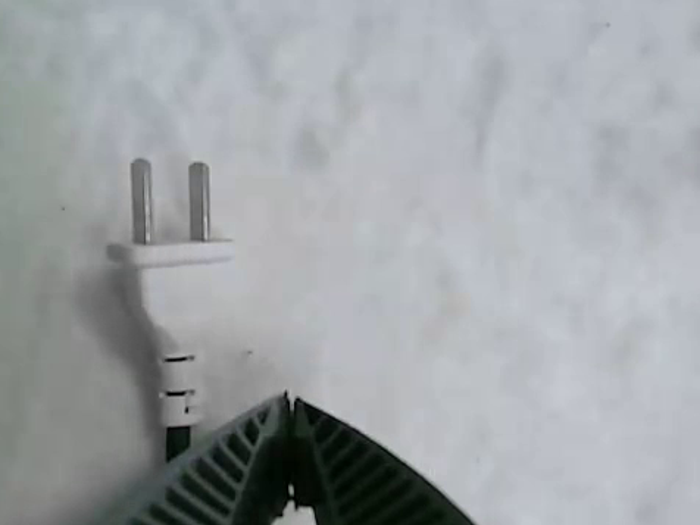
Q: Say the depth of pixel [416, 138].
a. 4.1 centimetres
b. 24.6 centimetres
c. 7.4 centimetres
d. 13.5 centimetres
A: d
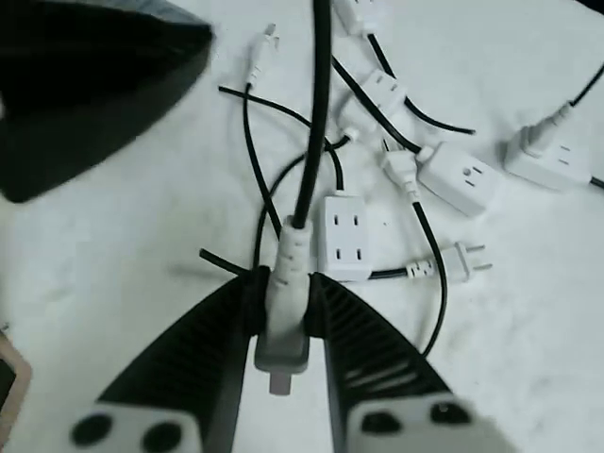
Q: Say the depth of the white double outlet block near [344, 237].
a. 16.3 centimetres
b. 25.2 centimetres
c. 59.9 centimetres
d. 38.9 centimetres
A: b
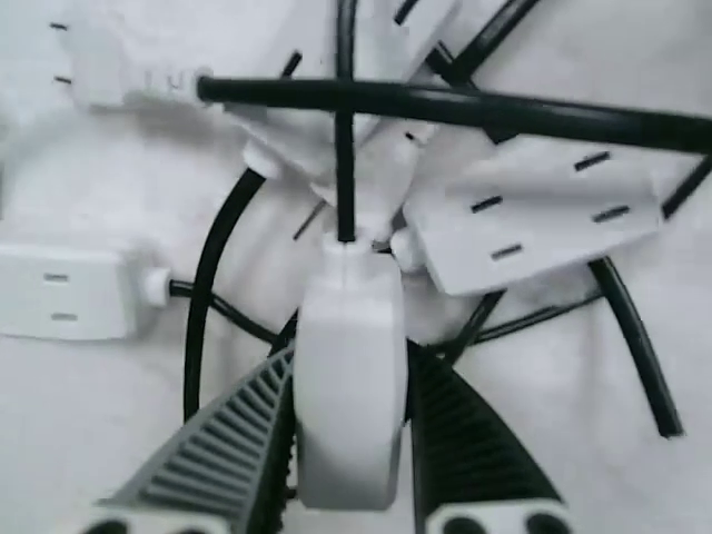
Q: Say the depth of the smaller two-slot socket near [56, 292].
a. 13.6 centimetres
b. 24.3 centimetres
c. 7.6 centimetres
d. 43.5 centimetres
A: a
